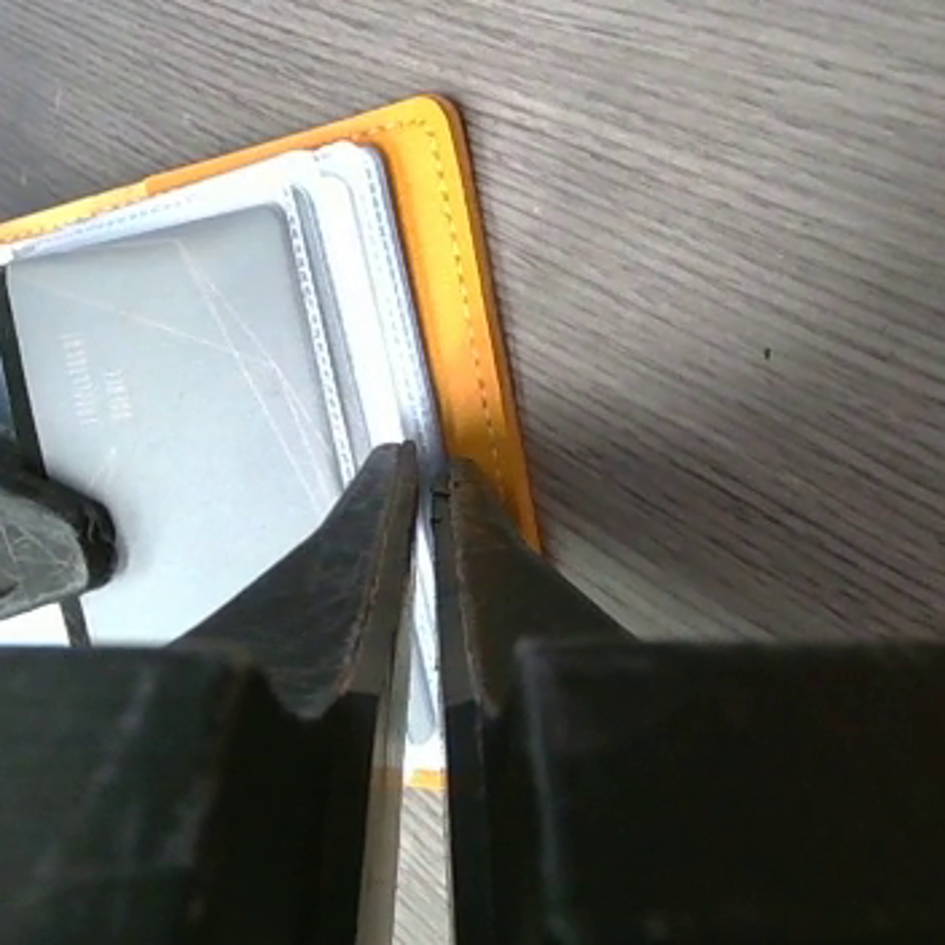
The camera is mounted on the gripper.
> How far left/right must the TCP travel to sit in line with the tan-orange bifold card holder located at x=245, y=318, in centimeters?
About 2.6 cm to the left.
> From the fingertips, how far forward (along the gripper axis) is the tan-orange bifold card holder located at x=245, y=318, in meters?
Approximately 0.020 m.
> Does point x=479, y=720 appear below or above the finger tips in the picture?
Point x=479, y=720 appears below the finger tips in the picture.
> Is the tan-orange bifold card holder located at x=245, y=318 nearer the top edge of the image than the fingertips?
Yes.
